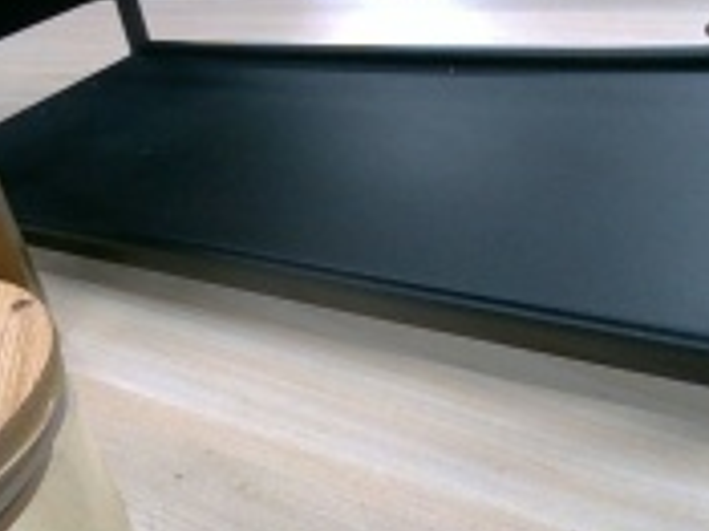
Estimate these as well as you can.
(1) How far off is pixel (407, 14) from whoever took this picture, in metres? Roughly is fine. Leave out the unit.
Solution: 0.60
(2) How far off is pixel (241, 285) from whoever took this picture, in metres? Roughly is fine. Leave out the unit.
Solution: 0.32
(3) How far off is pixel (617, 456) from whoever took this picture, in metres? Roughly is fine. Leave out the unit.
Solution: 0.22
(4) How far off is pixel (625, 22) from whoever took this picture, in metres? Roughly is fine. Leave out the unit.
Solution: 0.51
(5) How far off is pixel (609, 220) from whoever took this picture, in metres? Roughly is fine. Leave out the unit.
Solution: 0.31
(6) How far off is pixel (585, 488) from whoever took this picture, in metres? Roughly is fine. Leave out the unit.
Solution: 0.21
